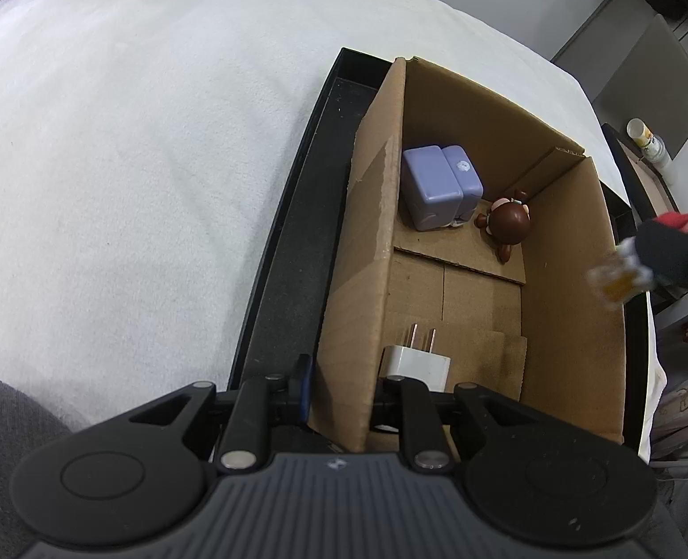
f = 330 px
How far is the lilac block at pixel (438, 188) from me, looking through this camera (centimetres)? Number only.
18.0
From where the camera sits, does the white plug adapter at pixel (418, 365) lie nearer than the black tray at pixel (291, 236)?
yep
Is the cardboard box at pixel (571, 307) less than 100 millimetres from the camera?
nope
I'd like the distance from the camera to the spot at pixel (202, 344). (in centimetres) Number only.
16.4
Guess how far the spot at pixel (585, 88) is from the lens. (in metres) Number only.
0.867
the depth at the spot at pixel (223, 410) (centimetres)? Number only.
8.8
